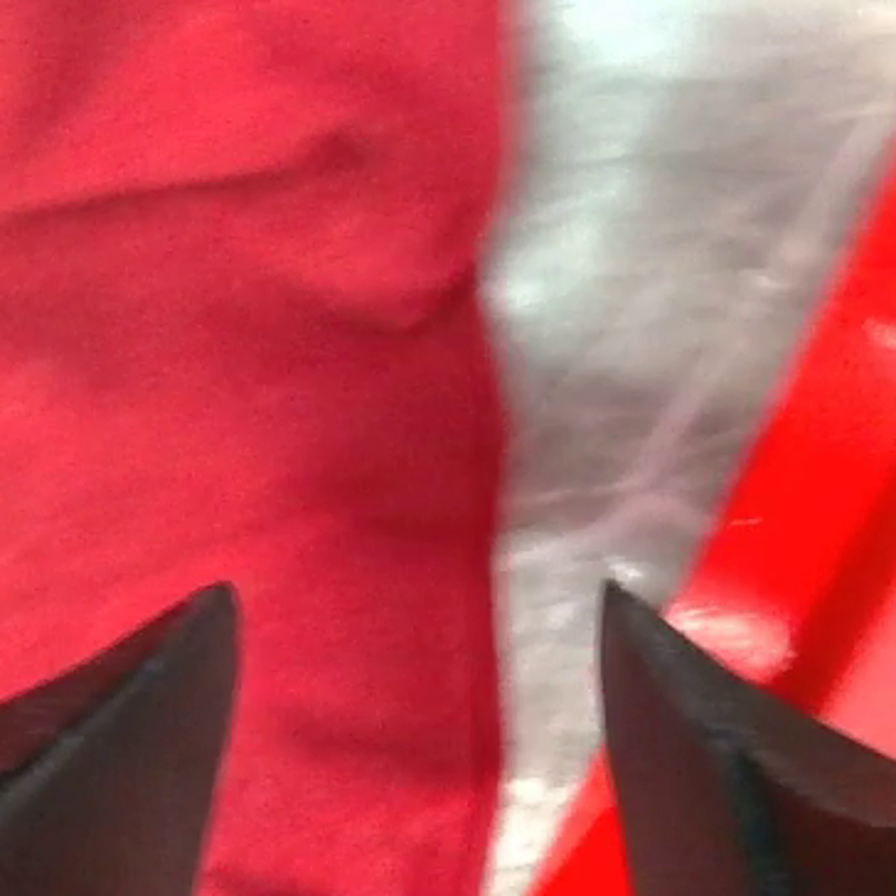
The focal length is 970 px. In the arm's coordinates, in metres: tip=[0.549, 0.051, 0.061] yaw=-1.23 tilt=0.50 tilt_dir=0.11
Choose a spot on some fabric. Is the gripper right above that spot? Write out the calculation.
Fabric: pixel (65, 220)
Spot straight below the gripper: (395, 501)
Gap right in the picture ~ -0.054 m
Gap up in the picture ~ 0.054 m
Picture right, in the arm's axes = (cos(yaw), sin(yaw)) = (cos(-1.23), sin(-1.23)) = (0.334, -0.942)
Picture up, in the arm's axes = (-sin(yaw), cos(yaw)) = (0.942, 0.334)
Move = gap right * picture right + gap up * picture up = -0.054 * (0.334, -0.942) + 0.054 * (0.942, 0.334) = (0.033, 0.069) m
New position = tip + move = (0.549, 0.051) + (0.033, 0.069) = (0.582, 0.120) m
Length of the move = sqrt(0.033**2 + 0.069**2) = 0.076 m
Lined up (within 0.02 m)? 0.076 >= 0.02, so no
